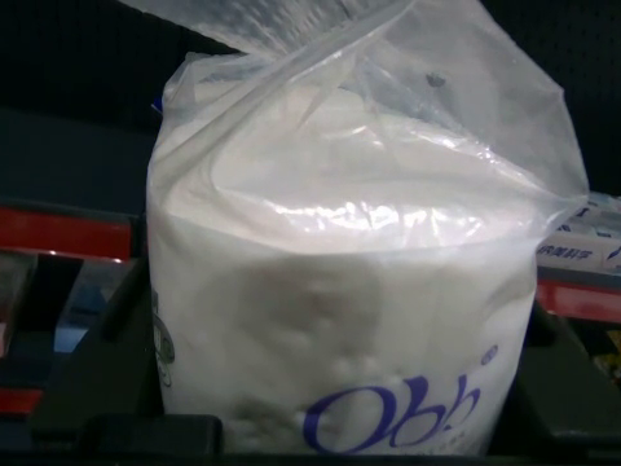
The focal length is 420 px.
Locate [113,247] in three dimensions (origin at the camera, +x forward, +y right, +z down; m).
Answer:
(0.376, -0.182, 0.014)

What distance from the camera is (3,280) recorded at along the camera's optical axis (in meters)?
0.663

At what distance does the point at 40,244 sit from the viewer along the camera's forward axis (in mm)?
360

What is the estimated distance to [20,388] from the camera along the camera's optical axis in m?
0.630

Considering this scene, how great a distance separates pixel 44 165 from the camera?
391 mm

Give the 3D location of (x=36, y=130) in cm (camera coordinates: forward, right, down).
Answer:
(42.7, -29.2, -11.0)

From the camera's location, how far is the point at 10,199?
0.348m

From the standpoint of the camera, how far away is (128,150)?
1.459 ft

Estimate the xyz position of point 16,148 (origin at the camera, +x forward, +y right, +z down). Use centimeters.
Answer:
(39.8, -29.4, -8.5)

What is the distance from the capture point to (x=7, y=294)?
2.152 ft

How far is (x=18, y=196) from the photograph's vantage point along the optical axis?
354 millimetres

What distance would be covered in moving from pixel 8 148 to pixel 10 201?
0.083 m

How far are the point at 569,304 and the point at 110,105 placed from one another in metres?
0.581

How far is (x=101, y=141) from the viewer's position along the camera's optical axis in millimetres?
443

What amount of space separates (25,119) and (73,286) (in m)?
0.369
